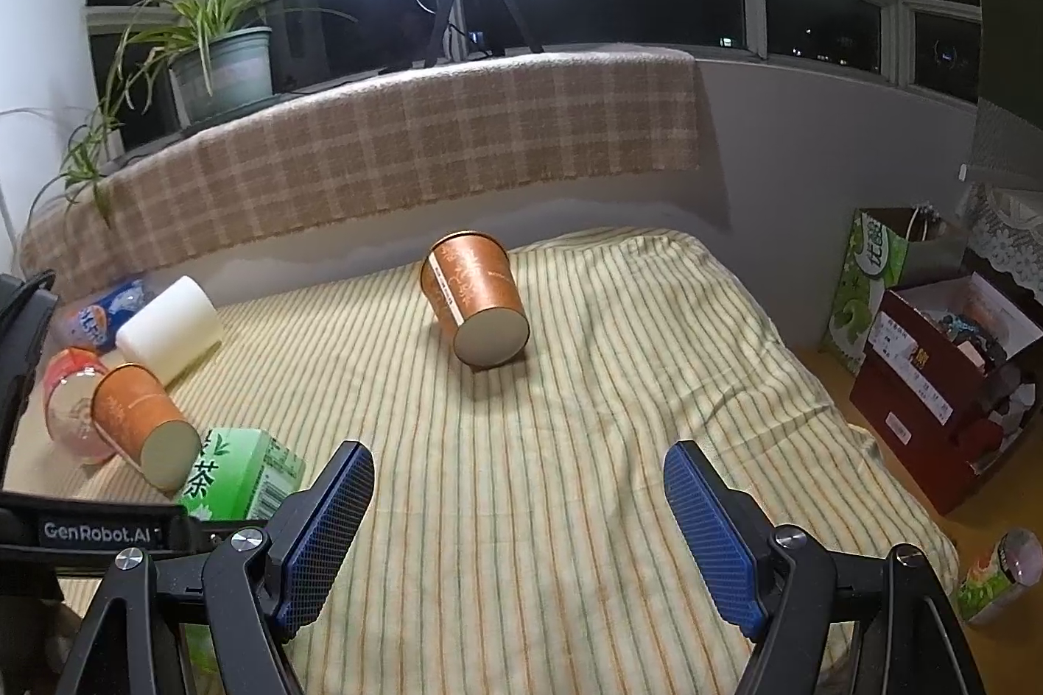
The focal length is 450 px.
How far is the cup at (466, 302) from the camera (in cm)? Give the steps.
Physical span ≈ 5.7 cm
Edge pixels: (434, 312), (516, 287)
Span in pixels = √((516 - 434)² + (312 - 287)²) = 86 px
Distance = focal length · physical span / span in pixels = 450 · 5.7 / 86 = 29.8 cm
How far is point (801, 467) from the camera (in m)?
0.200
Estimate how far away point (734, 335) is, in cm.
30.3
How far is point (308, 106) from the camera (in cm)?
36.0
